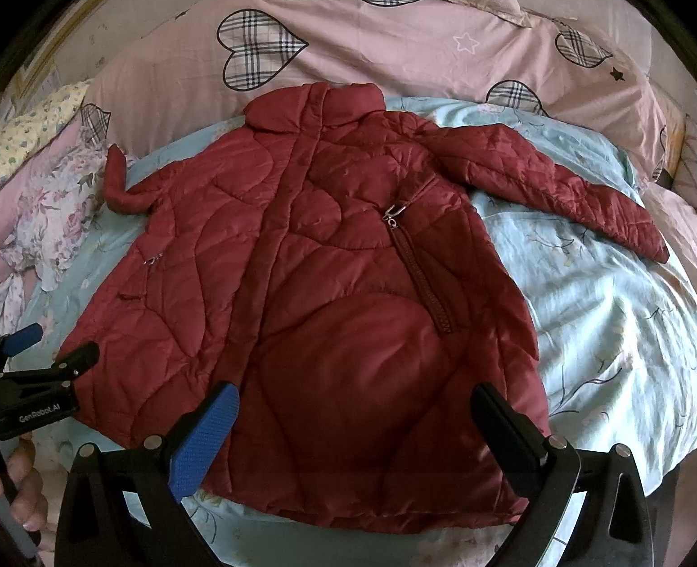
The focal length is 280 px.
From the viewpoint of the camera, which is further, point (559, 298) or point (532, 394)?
point (559, 298)

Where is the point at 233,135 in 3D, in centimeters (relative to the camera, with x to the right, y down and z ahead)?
(-21.8, -28.6, 44.5)

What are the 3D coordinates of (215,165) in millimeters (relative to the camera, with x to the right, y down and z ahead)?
(-218, -199, 392)

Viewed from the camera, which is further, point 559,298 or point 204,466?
point 559,298

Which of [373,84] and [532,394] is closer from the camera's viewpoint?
[532,394]

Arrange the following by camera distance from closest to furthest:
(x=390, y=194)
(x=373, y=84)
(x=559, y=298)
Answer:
(x=559, y=298) < (x=390, y=194) < (x=373, y=84)

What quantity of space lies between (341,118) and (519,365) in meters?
0.469

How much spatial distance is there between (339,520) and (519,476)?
125mm

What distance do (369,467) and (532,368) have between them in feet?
0.333

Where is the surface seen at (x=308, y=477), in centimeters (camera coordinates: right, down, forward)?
(-2.2, 10.7, 12.5)

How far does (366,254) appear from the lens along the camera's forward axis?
23.9 centimetres

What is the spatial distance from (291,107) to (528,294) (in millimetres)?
485

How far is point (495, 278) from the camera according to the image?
17.1 cm

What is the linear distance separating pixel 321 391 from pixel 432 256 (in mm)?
141

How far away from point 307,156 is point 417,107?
27.6 centimetres

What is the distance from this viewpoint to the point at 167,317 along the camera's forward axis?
24.4cm

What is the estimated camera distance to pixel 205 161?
399mm

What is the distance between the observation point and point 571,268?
0.728ft

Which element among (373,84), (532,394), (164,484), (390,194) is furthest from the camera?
(373,84)

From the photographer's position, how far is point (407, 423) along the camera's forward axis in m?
0.123

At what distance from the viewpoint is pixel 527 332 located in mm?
136

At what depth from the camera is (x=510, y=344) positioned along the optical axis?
133 millimetres

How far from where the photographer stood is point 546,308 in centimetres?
19.6
